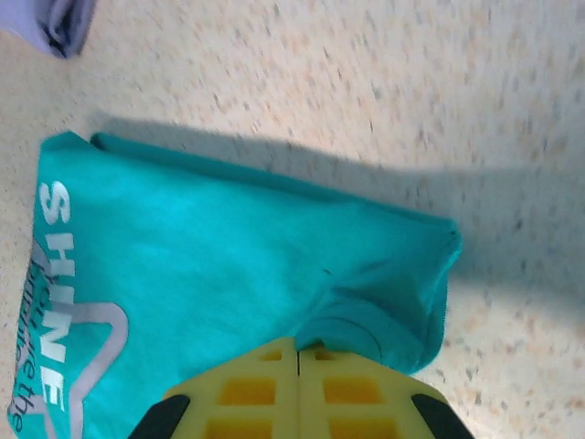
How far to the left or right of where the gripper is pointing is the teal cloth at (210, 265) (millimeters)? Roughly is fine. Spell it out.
forty-one millimetres left
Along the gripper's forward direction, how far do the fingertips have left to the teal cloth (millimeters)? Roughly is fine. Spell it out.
seventy-five millimetres
